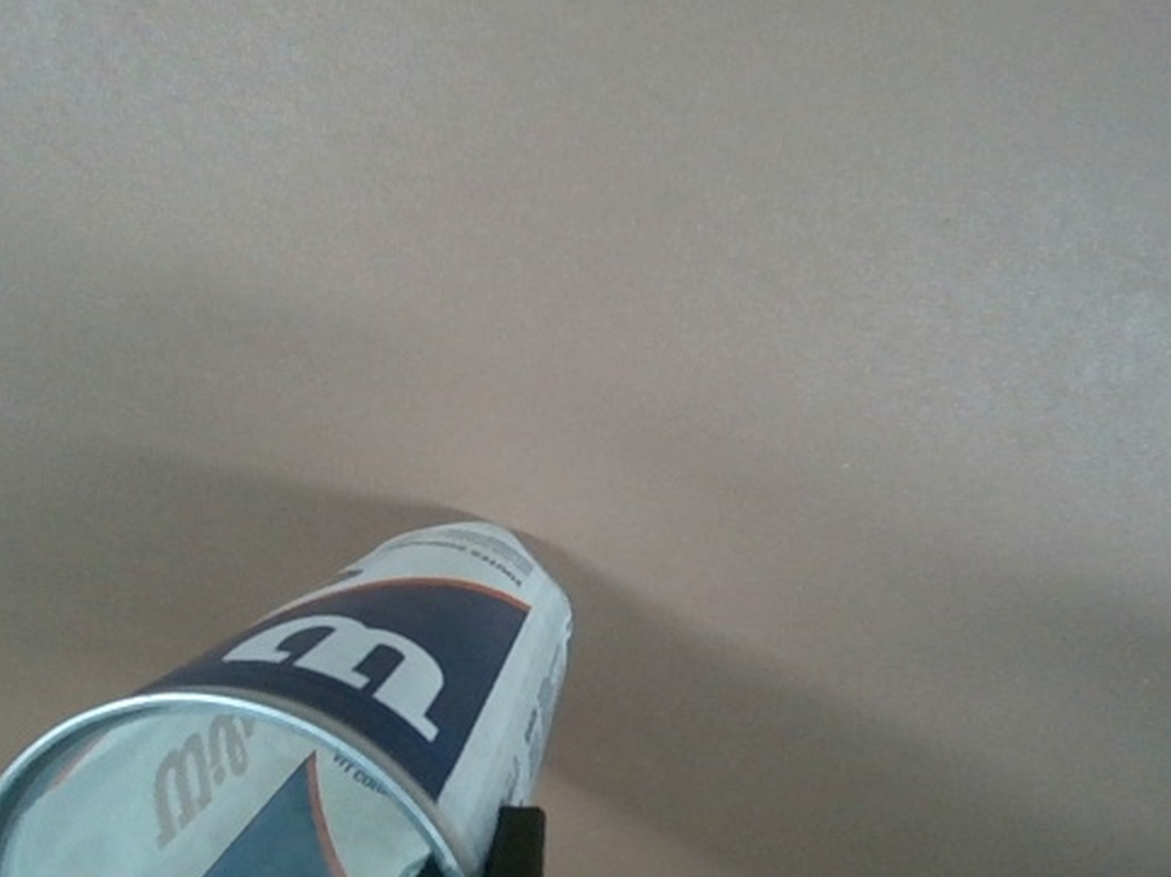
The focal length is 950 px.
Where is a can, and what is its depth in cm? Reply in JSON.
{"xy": [338, 751], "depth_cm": 13.0}
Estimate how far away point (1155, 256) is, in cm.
29.1
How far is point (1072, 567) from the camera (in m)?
0.315
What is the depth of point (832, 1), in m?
0.281
